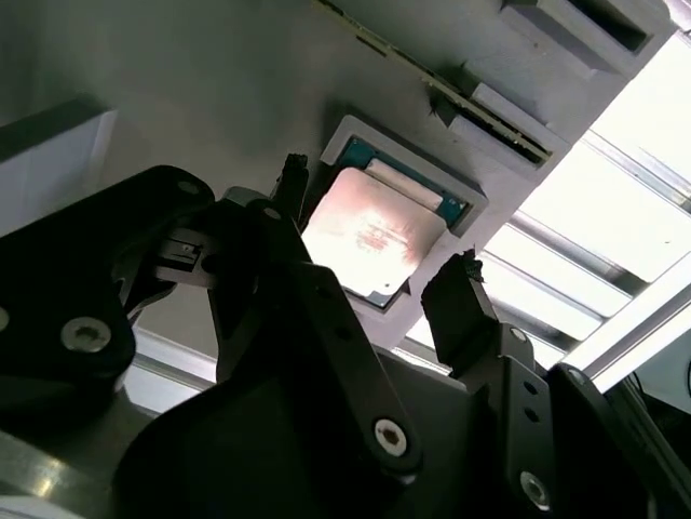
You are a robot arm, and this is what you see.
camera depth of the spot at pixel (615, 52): 110 mm
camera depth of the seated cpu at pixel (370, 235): 153 mm
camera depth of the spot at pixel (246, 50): 135 mm
